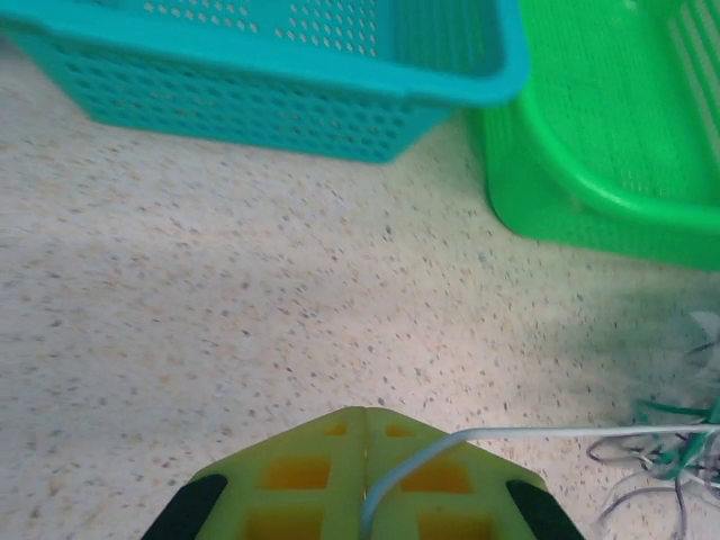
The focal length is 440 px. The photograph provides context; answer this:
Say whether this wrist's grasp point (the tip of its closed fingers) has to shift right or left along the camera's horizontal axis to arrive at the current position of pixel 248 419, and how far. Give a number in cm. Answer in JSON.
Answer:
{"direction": "left", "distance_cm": 5.6}

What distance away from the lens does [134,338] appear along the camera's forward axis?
0.711 ft

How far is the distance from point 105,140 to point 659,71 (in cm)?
46.8

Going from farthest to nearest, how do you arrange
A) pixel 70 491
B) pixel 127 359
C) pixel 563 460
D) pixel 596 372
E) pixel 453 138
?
pixel 453 138 > pixel 596 372 > pixel 563 460 > pixel 127 359 > pixel 70 491

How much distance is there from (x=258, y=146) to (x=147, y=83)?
7.6 cm

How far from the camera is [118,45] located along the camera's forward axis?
0.164 metres

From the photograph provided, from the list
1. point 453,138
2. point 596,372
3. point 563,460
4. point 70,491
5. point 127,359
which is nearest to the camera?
point 70,491

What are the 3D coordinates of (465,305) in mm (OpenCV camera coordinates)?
(64, 22, 267)

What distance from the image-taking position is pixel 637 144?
0.359m

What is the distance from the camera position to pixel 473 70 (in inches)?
9.06

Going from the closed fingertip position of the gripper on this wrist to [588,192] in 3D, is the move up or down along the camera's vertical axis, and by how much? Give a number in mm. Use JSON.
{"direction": "up", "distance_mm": 69}

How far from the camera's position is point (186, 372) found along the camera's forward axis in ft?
0.707

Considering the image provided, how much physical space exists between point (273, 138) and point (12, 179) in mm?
142

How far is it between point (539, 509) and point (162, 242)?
230 mm

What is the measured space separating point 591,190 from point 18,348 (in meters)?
0.276

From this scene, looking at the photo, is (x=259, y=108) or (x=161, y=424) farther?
(x=259, y=108)

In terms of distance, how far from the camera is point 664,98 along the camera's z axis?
392mm

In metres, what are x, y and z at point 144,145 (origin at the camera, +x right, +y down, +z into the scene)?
(-0.129, -0.074, 0.261)

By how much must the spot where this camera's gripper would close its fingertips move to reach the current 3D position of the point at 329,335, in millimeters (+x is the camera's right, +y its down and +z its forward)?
(-18, 2, 147)

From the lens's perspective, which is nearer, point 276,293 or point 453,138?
point 276,293

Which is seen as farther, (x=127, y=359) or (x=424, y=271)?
(x=424, y=271)

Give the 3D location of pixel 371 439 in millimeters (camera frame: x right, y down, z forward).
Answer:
(2, 29, 74)

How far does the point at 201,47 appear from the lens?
6.58 inches

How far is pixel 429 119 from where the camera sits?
9.05 inches

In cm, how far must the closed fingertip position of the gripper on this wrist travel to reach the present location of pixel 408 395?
14.9

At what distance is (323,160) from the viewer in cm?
28.6

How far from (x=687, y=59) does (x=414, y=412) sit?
40.9 cm
